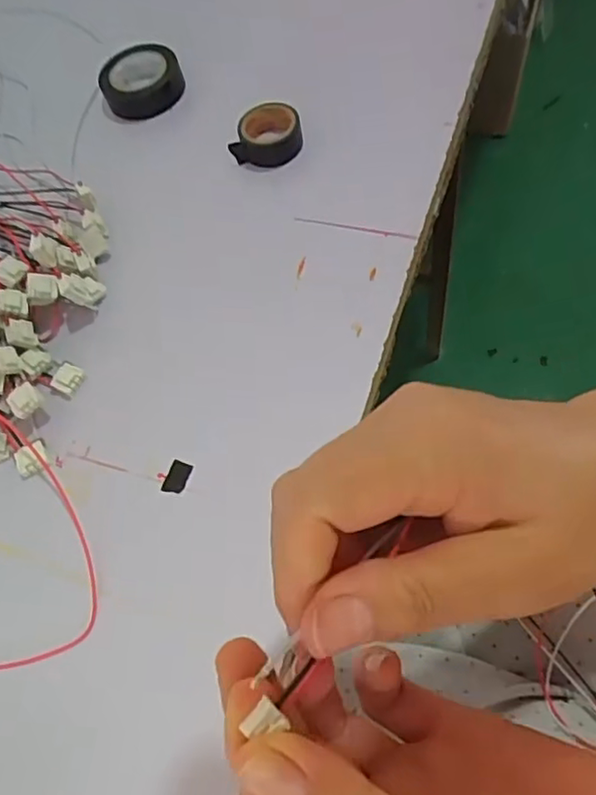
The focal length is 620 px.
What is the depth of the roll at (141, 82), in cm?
47.3
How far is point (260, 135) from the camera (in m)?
0.408
